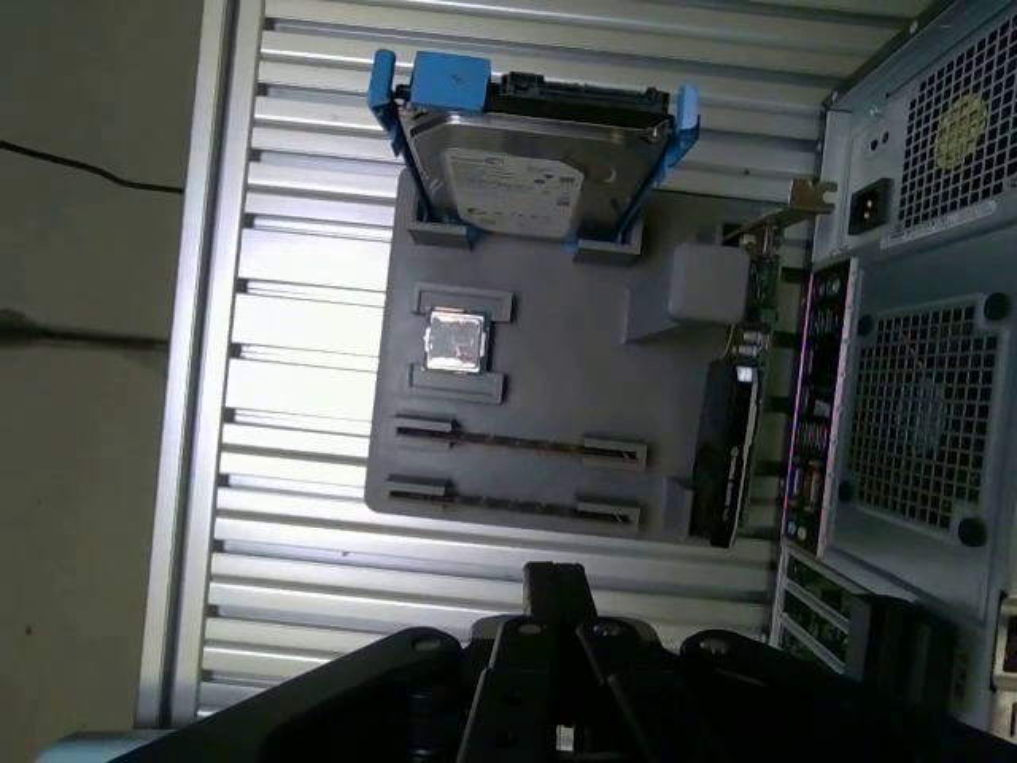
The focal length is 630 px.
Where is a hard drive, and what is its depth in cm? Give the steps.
Pixel: (514, 154)
Edges: (389, 132), (667, 169)
Span in the image = sqrt((667 - 389)**2 + (169 - 132)**2) = 280 px
Real span ~ 11.1 cm
Distance from the camera = focal length * real span / span in the image = 630 * 11.1 / 280 = 25.0 cm
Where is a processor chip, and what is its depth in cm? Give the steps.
Pixel: (456, 334)
Edges: (424, 337), (487, 344)
Span in the image = sqrt((487 - 424)**2 + (344 - 337)**2) = 63 px
Real span ~ 3.6 cm
Distance from the camera = focal length * real span / span in the image = 630 * 3.6 / 63 = 36.0 cm
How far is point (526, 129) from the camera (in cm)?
22.7
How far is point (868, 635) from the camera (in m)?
0.246
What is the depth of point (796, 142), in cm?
37.6
